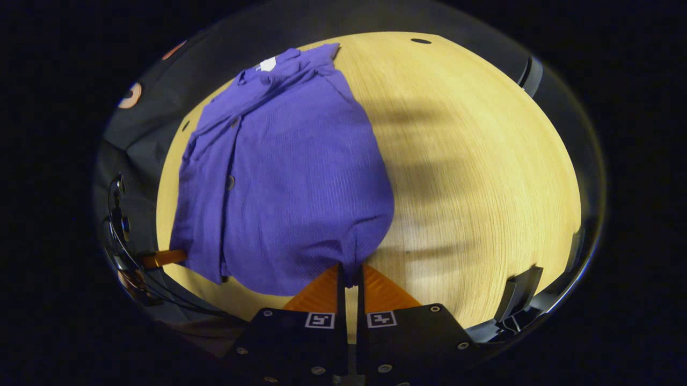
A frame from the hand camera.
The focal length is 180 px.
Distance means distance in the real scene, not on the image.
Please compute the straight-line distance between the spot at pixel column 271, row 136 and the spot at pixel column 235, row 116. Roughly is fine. about 5 inches
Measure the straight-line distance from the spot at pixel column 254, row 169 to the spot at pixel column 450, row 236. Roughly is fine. about 9 inches
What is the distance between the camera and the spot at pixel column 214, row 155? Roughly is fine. about 9 inches
